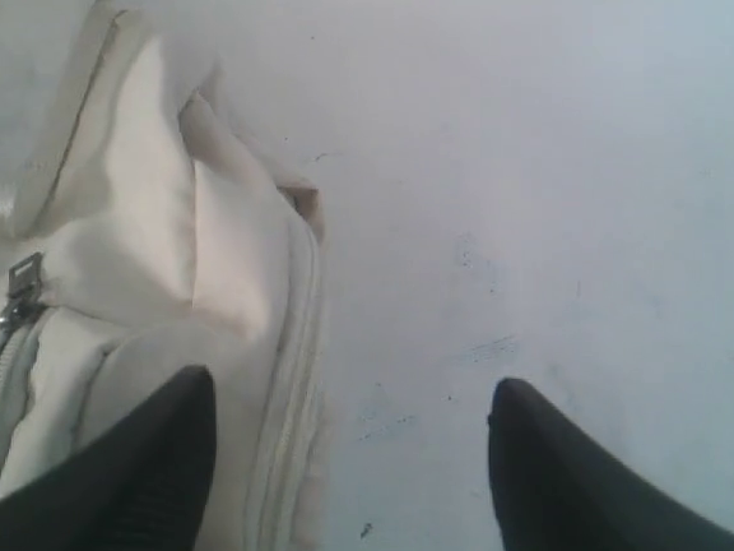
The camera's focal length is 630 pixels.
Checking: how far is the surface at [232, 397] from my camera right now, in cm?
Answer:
around 18.0 cm
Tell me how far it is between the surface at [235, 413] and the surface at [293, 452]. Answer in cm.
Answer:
around 2.6 cm
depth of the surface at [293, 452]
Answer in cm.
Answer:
around 19.6 cm
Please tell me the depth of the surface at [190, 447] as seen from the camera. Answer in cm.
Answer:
around 10.2 cm
